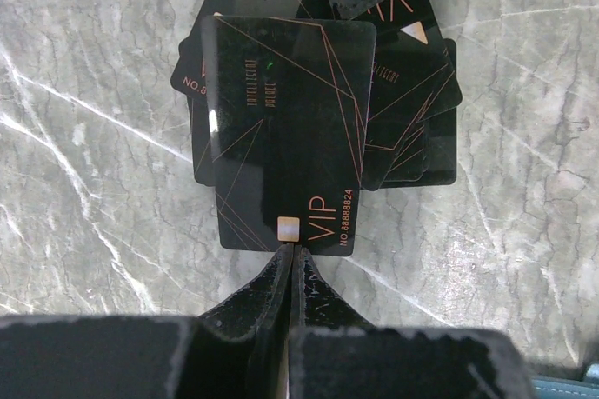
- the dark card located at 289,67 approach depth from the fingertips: 1.1 inches.
